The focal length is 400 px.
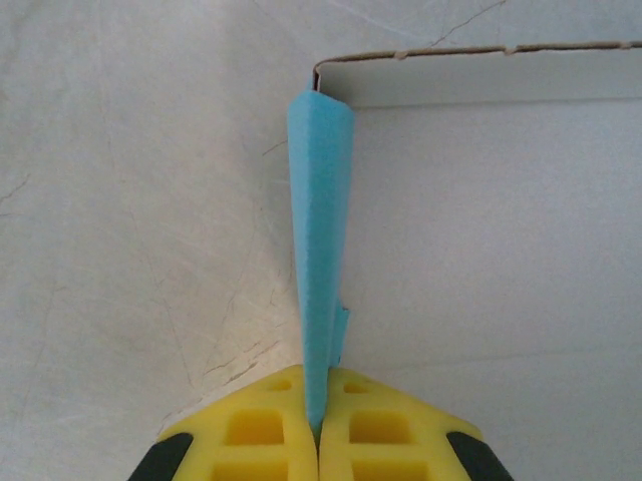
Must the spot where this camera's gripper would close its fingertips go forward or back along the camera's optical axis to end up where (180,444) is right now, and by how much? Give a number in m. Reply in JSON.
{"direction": "back", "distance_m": 0.032}

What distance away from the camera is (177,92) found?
0.085 metres

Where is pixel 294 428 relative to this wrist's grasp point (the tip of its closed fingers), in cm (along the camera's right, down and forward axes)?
(-0.4, -0.4, -2.7)

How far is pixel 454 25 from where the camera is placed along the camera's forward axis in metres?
0.087

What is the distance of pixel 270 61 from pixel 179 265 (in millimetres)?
50

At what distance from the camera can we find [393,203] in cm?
9.3

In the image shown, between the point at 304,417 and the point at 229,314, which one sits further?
the point at 229,314

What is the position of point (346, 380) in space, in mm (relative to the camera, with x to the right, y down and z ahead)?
(7, 29, 83)

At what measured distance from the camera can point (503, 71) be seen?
0.089m

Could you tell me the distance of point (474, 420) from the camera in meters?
0.106

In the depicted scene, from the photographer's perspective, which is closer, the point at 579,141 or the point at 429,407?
the point at 429,407

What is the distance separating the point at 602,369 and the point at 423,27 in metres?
0.101

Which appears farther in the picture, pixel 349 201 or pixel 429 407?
pixel 349 201

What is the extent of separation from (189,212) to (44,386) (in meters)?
0.056

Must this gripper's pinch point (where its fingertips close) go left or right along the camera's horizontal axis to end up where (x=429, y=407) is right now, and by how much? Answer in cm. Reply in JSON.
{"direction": "right", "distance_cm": 2.0}

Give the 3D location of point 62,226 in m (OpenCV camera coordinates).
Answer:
(-0.057, -0.003, 0.088)

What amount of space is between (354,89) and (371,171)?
0.061ft

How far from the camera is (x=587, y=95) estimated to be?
0.092 meters

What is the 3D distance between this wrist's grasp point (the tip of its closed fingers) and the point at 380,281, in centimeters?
3.0

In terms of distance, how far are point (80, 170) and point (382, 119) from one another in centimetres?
6.8

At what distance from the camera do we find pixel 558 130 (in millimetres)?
93

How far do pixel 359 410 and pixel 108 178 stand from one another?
7.2 cm

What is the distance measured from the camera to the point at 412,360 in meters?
0.101

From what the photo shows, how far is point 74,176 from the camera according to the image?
0.284ft

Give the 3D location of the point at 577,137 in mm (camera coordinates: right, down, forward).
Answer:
(63, -25, 93)
